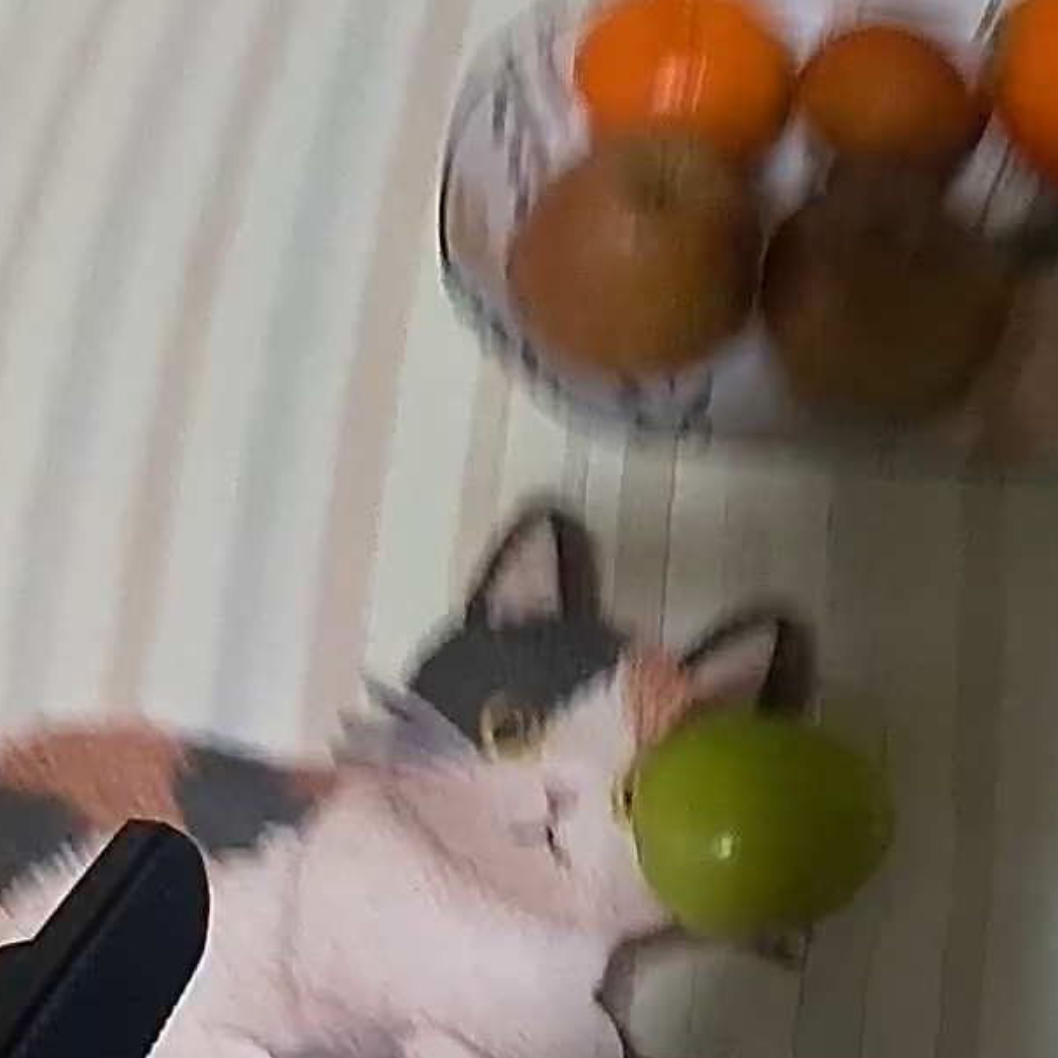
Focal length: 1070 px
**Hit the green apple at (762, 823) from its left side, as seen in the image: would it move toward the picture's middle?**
no

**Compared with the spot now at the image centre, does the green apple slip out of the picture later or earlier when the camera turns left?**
earlier

